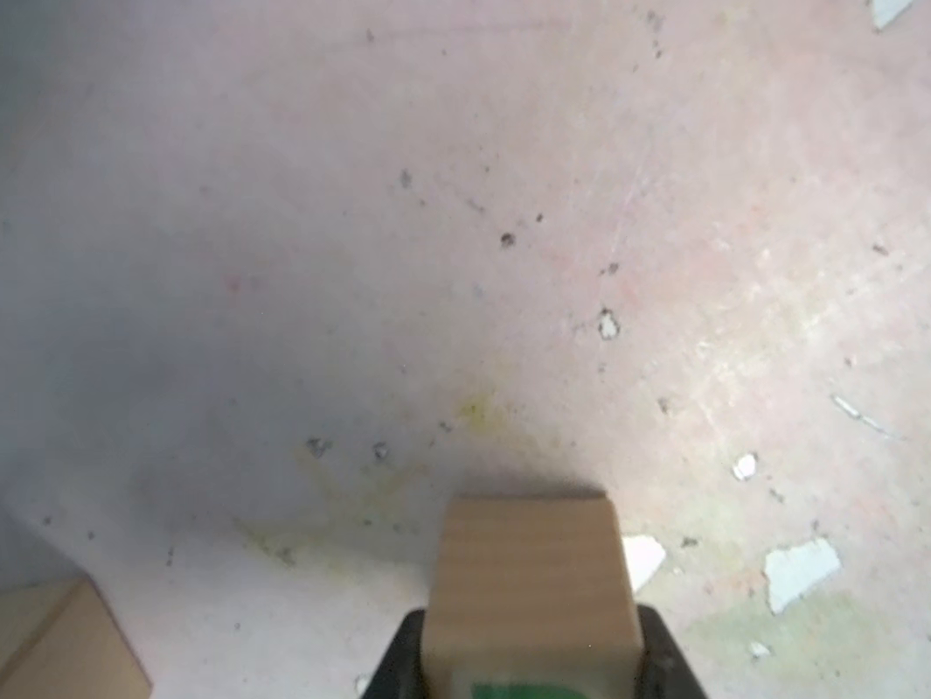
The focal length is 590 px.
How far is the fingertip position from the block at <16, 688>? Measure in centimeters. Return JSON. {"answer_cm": 7.7}
